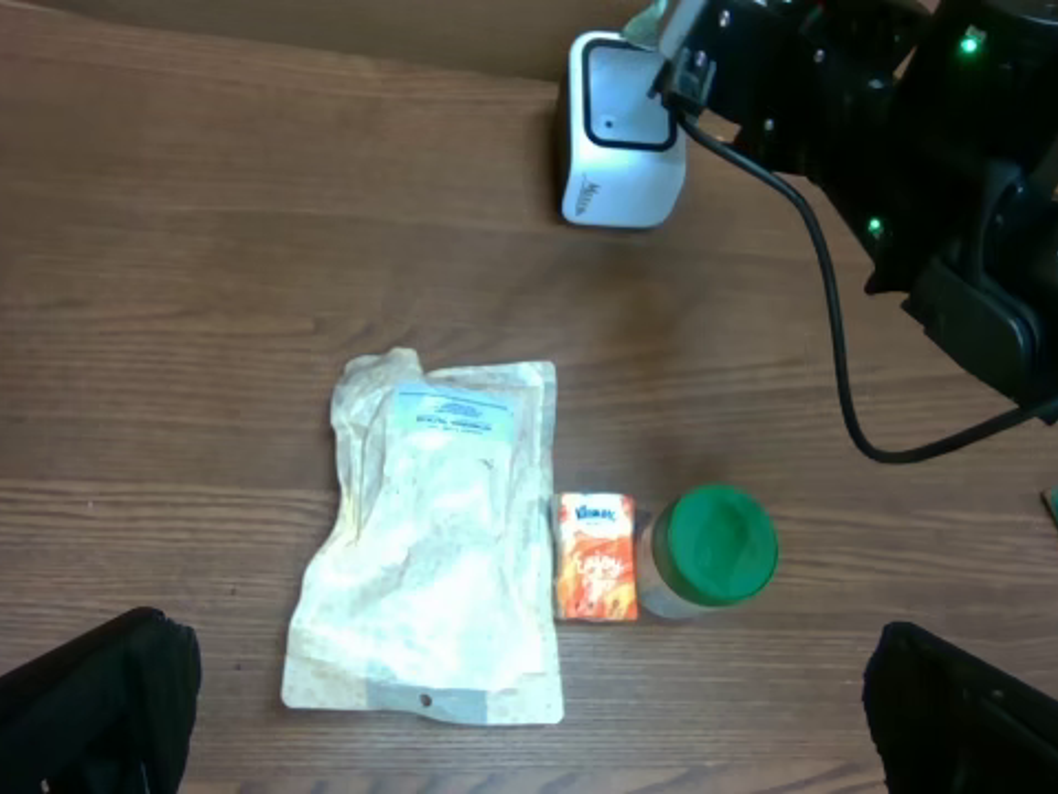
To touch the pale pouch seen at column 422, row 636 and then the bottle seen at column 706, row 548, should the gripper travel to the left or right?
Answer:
right
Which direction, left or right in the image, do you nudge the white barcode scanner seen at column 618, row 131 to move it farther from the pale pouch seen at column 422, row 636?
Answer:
right
